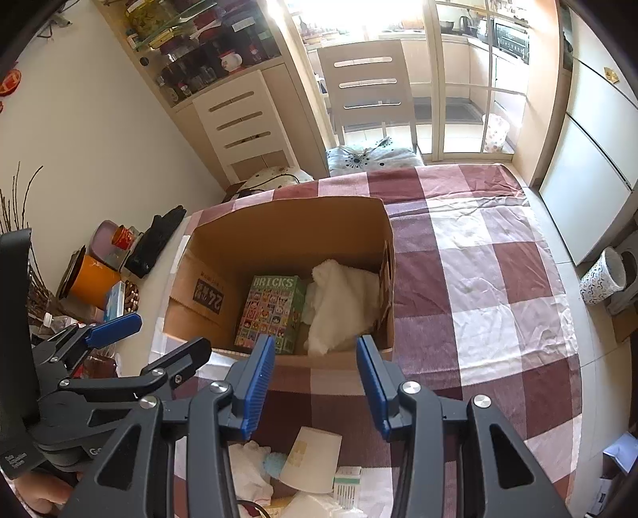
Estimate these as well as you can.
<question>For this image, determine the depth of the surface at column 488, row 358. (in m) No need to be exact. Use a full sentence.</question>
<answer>The surface at column 488, row 358 appears at a camera distance of 0.25 metres.</answer>
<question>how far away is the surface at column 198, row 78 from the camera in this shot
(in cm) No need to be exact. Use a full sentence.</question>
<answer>The estimated depth of the surface at column 198, row 78 from the camera is 67 centimetres.</answer>
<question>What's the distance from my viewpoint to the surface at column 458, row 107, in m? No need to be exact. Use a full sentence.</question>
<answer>The range from the camera to the surface at column 458, row 107 is 1.43 metres.</answer>
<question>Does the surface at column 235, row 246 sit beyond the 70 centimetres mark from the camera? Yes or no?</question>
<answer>no</answer>
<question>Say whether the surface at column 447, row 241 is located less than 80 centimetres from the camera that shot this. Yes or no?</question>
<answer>yes</answer>
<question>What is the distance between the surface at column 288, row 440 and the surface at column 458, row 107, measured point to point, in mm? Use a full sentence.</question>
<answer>The surface at column 458, row 107 lies at a distance from the surface at column 288, row 440 of about 2337 millimetres.</answer>
